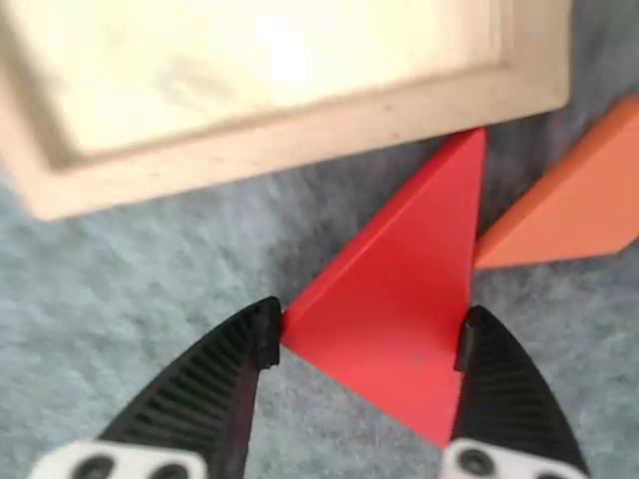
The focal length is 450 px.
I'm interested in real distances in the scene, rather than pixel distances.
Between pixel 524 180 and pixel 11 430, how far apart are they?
17.5 centimetres

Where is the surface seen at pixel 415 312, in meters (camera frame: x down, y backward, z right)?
(0.018, -0.112, 0.021)

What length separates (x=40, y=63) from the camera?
100 millimetres

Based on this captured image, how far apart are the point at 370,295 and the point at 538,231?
42mm

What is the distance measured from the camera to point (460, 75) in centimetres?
9.6

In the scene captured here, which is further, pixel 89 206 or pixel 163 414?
pixel 89 206

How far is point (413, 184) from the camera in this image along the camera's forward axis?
0.104 m

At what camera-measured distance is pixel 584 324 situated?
0.410 ft

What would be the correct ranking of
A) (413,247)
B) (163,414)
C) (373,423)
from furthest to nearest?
(373,423)
(413,247)
(163,414)

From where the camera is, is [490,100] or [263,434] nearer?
[490,100]

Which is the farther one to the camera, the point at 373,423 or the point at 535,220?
the point at 373,423

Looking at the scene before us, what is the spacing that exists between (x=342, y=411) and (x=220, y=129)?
92 mm

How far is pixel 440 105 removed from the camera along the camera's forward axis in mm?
95

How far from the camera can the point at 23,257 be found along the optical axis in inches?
4.81

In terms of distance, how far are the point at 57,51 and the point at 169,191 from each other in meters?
0.038

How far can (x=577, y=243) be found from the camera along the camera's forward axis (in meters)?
0.106

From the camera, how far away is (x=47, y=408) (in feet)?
0.471

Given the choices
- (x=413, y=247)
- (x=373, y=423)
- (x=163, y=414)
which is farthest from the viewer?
(x=373, y=423)

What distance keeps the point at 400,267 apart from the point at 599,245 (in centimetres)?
4.7

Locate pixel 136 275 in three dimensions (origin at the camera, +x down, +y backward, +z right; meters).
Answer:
(0.010, -0.123, -0.053)

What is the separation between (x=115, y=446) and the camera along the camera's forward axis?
0.073 m

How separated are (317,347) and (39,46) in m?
0.094

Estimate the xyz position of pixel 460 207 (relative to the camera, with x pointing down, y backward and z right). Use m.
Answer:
(-0.007, -0.101, 0.029)
